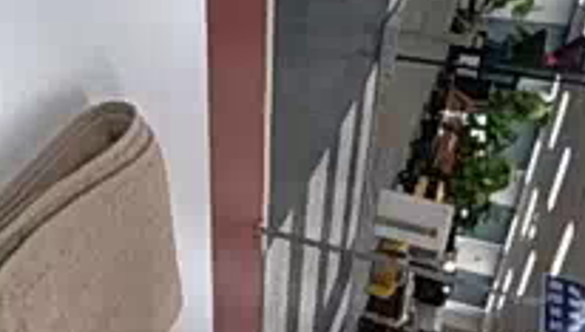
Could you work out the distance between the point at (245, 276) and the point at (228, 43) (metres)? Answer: approximately 1.546 metres
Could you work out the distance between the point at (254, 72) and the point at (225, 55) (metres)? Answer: approximately 0.417 metres
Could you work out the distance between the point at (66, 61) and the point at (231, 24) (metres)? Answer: approximately 2.416 metres
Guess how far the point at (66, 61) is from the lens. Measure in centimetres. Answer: approximately 37.1 centimetres
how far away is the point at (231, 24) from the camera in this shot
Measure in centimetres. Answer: approximately 271.7 centimetres
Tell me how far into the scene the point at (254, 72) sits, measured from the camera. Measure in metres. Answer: approximately 3.119 metres
